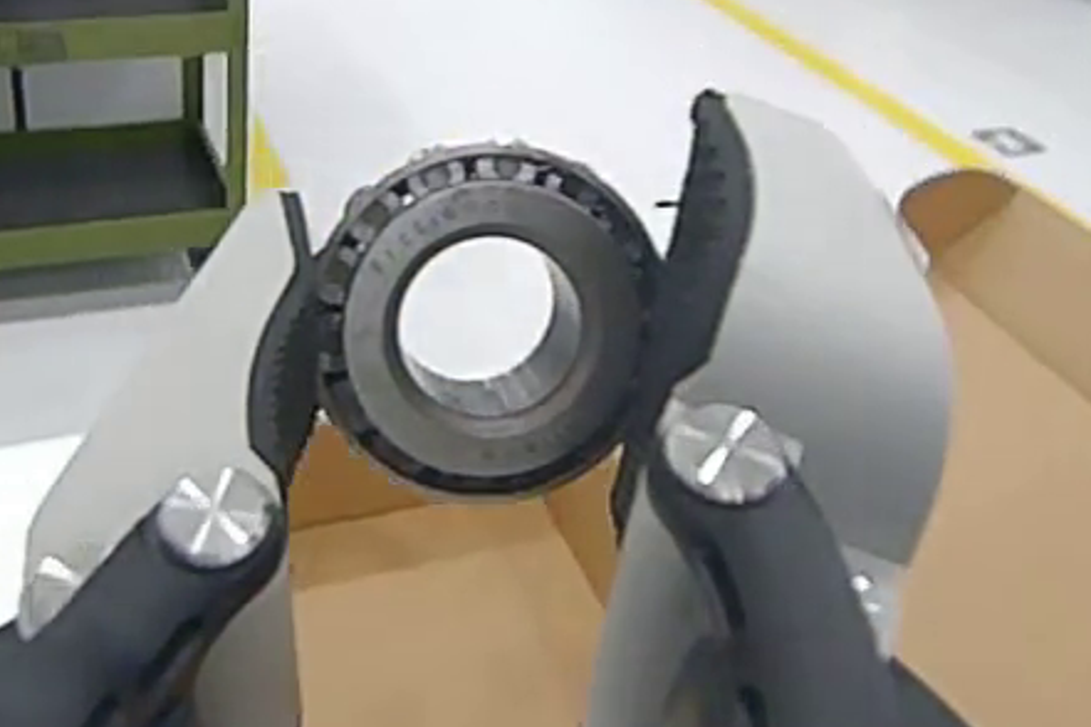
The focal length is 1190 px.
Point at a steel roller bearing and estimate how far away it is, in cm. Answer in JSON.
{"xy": [538, 424], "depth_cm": 12.0}
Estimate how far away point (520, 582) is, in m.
0.557
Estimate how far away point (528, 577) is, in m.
0.559
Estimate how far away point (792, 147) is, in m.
0.108
